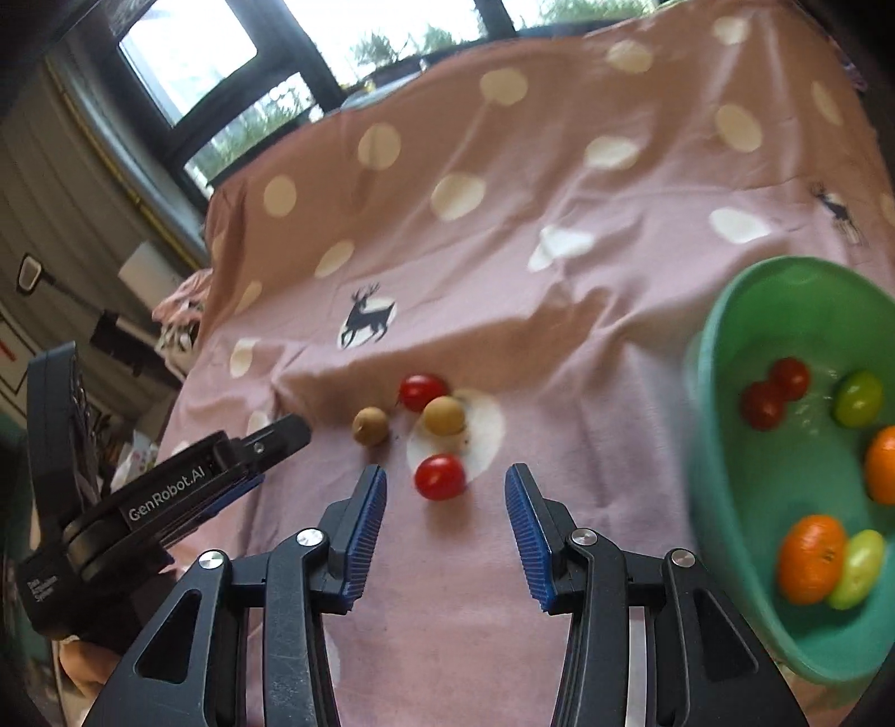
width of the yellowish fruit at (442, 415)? Something like 2.7 cm.
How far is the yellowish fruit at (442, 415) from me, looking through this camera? That's 21.3 cm.
